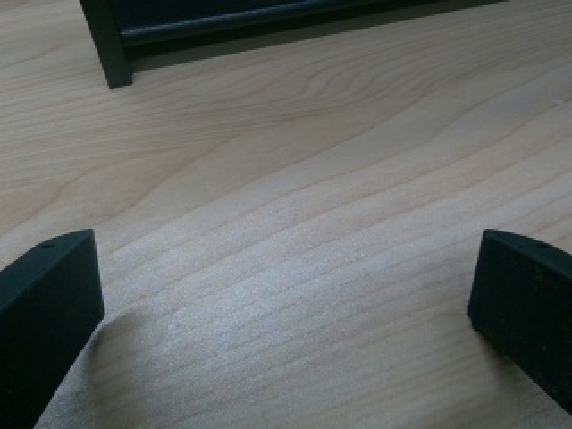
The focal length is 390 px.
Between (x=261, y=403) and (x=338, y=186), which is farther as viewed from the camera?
(x=338, y=186)

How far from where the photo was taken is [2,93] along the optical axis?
13.5 cm

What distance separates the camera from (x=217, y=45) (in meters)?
0.16

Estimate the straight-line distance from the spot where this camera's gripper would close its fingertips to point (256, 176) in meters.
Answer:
0.02

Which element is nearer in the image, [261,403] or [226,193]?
[261,403]

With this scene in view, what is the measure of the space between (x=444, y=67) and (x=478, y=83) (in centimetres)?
1.4

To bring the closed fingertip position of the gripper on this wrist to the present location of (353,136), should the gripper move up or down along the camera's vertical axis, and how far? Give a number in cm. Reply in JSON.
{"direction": "up", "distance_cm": 3.3}

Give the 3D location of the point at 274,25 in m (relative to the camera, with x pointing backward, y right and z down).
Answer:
(-0.165, -0.005, -0.080)

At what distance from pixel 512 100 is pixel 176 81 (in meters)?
0.12

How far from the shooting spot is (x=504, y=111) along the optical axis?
5.52 inches

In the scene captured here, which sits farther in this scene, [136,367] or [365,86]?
[365,86]

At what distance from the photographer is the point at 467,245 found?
10.5 cm

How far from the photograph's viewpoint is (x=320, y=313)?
0.298 feet

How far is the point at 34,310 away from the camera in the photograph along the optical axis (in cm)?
5.8

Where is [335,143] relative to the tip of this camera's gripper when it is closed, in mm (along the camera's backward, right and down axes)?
(-12, 17, -30)

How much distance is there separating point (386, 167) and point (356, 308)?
0.05 meters

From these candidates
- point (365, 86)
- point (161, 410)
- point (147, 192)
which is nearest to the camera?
point (161, 410)

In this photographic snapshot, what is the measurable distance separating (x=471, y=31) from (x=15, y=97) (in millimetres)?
187

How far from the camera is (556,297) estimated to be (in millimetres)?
67

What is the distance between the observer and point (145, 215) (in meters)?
0.10

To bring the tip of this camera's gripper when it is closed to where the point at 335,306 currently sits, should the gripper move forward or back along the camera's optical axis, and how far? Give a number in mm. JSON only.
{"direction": "back", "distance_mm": 22}

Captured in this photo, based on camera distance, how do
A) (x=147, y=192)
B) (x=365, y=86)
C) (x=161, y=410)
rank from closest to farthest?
1. (x=161, y=410)
2. (x=147, y=192)
3. (x=365, y=86)

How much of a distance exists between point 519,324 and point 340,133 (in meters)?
0.08

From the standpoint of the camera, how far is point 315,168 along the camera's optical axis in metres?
0.12

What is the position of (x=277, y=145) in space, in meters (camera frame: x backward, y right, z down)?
(-0.124, -0.003, -0.022)

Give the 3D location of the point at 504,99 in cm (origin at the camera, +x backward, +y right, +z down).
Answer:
(-14.5, 7.7, -4.1)

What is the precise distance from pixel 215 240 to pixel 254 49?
95mm
